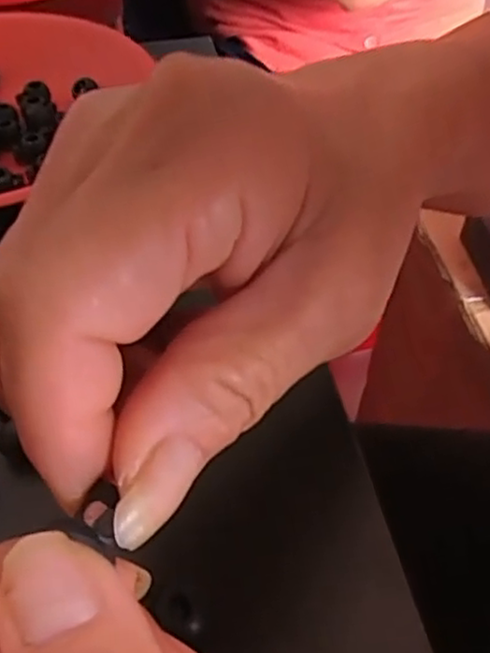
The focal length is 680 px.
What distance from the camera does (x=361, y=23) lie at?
0.772 m

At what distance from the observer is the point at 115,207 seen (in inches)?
4.17

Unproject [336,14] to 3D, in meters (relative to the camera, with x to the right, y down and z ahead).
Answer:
(0.097, -0.335, 0.778)

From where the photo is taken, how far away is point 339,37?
795 millimetres

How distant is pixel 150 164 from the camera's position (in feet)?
0.354

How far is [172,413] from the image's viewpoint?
11.8 cm

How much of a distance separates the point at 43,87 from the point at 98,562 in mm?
347

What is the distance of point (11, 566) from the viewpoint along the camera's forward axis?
100 millimetres

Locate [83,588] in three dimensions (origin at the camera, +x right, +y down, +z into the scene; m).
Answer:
(-0.025, 0.041, 0.100)

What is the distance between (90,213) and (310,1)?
2.471 ft

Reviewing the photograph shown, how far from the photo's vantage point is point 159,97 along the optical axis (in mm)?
111

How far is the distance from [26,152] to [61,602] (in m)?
0.303

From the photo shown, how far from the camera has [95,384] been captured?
10.9cm

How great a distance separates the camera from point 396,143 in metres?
0.166

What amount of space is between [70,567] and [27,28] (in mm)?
403

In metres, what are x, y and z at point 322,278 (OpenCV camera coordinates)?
(0.014, -0.008, 0.127)
